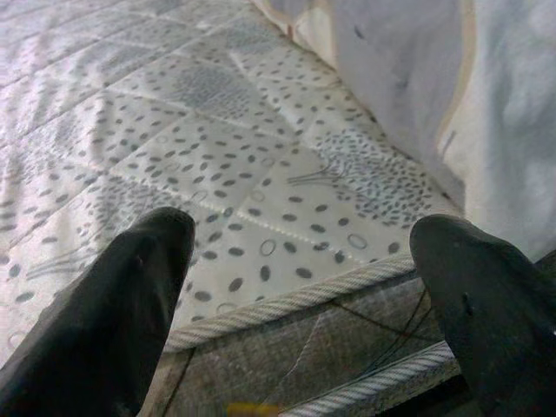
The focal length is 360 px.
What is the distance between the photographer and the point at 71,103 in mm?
319

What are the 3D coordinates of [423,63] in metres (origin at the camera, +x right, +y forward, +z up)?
(0.085, 0.210, 0.087)

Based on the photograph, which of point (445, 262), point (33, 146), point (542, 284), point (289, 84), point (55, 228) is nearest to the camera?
point (542, 284)

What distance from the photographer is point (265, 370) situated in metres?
0.171

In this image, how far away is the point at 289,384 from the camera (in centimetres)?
17.9

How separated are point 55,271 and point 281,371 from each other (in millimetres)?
131

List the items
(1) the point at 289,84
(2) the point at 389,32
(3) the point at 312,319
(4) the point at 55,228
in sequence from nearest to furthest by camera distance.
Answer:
(3) the point at 312,319
(4) the point at 55,228
(2) the point at 389,32
(1) the point at 289,84

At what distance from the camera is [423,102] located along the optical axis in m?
0.212

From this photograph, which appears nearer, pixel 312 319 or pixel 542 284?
pixel 542 284

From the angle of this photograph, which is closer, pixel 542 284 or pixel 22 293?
pixel 542 284

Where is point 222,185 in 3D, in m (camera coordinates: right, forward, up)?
(-0.038, 0.235, 0.016)

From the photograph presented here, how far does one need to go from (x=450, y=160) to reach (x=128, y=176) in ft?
0.665

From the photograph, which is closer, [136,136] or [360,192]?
[360,192]

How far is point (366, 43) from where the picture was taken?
26.1cm

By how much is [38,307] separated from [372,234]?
0.176 metres

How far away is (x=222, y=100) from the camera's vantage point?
321 millimetres

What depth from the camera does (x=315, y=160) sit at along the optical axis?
0.257 metres

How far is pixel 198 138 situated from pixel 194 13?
0.311 metres

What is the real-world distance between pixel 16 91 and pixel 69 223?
0.219 m

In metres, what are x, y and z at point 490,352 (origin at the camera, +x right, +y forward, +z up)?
(0.040, 0.068, -0.027)

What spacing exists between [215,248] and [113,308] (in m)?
0.136

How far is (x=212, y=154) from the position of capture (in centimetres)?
26.0

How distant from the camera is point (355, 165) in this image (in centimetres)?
25.2
